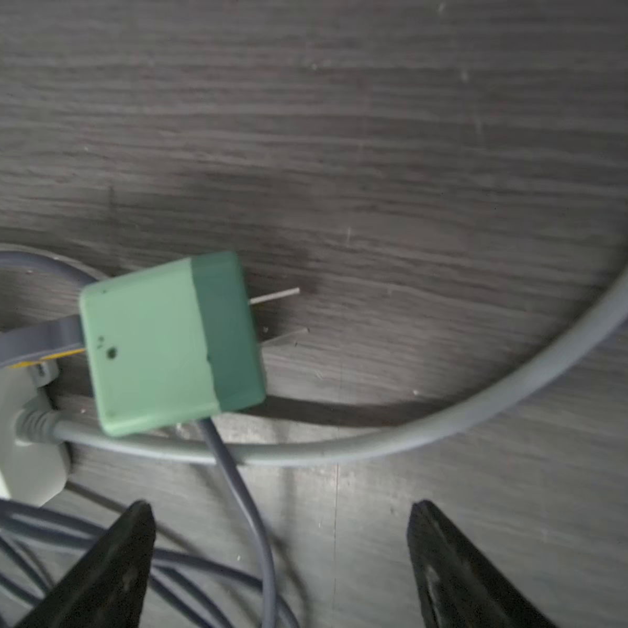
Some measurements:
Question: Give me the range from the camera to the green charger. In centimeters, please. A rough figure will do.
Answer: 10

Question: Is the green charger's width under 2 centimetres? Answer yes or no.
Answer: no

